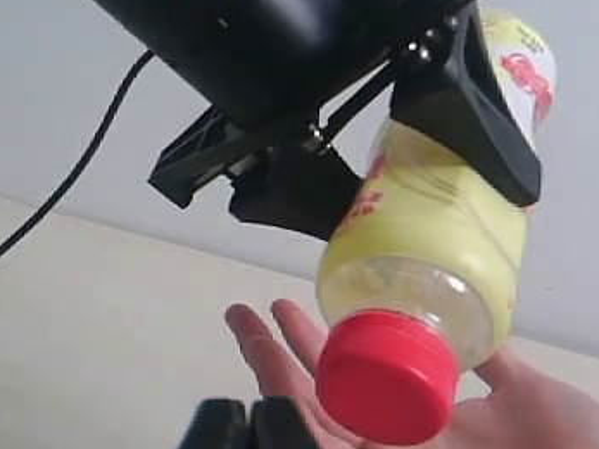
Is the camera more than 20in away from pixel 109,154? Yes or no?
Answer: yes
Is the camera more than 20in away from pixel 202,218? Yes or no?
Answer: yes
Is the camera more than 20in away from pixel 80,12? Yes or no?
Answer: yes
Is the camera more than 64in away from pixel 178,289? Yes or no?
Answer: no
